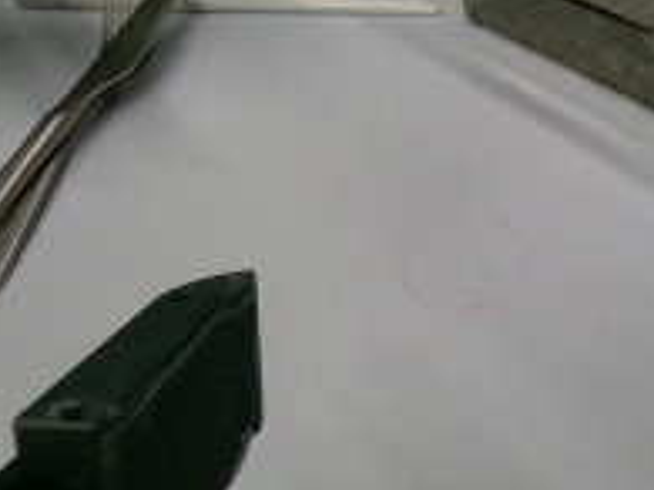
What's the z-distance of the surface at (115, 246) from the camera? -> About 270 millimetres.
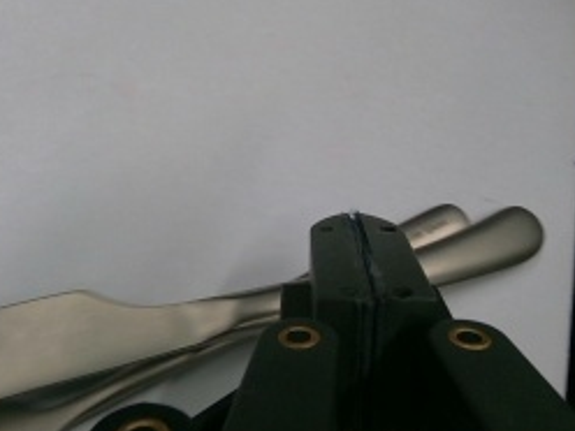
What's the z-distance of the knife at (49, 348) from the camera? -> About 113 millimetres.
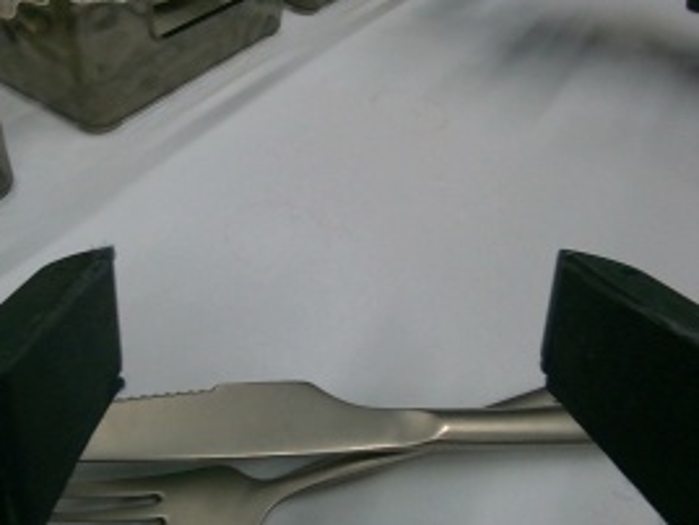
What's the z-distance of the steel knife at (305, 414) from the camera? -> About 151 millimetres.
